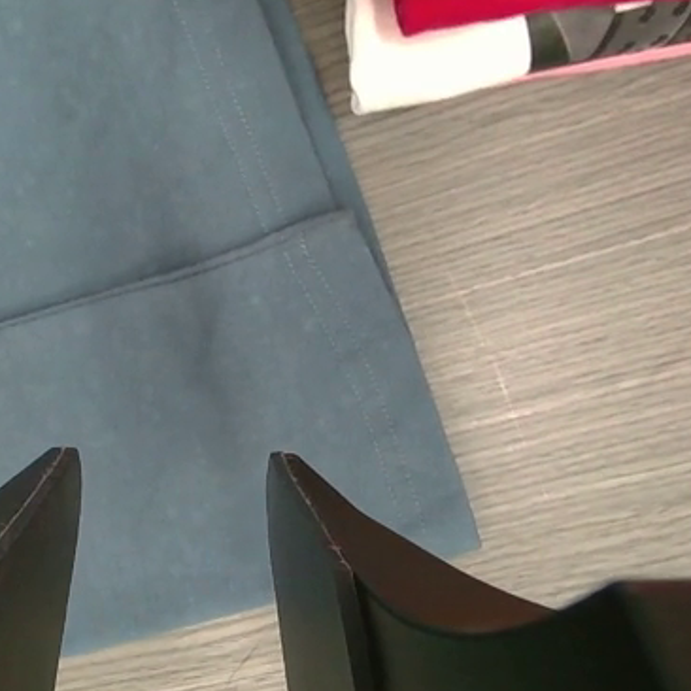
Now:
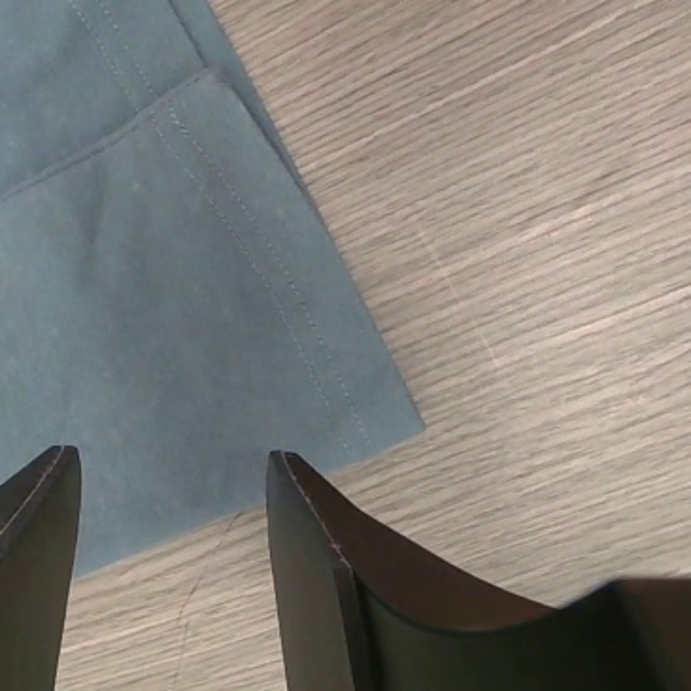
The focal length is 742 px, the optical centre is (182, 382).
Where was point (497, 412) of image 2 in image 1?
[541, 538]
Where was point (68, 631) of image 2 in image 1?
[121, 682]
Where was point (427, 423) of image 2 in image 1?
[481, 540]
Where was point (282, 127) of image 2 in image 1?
[393, 267]
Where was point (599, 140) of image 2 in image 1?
[661, 326]
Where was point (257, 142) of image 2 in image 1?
[372, 279]
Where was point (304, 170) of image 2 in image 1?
[407, 308]
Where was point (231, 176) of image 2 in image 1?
[343, 304]
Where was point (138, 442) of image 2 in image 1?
[219, 523]
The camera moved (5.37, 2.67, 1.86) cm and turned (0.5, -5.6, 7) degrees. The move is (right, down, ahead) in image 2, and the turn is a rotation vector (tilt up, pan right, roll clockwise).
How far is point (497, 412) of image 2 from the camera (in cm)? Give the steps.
In image 1: (541, 538)
Lens distortion: small
With the camera's turn undone = (541, 538) rotated by (-0.5, 5.6, -7) degrees = (654, 502)
Shift in x = 654 - 497 = 157 px
Pixels from centre = 654 - 182 = 472 px
Depth = (focal length × move right - pixels from centre × move ahead) / shift = (742 × 5.37 - 472 × 1.86) / 157 = (3984.54 - 877.92) / 157 = 3106.62 / 157 = 19.8 cm
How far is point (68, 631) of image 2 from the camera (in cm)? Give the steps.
In image 1: (121, 682)
Lens distortion: small
With the camera's turn undone = (121, 682) rotated by (-0.5, 5.6, -7) degrees = (231, 690)
Shift in x = 231 - 68 = 163 px
Pixels from centre = 231 - 182 = 49 px
Depth = (focal length × move right - pixels from centre × move ahead) / shift = (742 × 5.37 - 49 × 1.86) / 163 = (3984.54 - 91.14) / 163 = 3893.4 / 163 = 23.9 cm
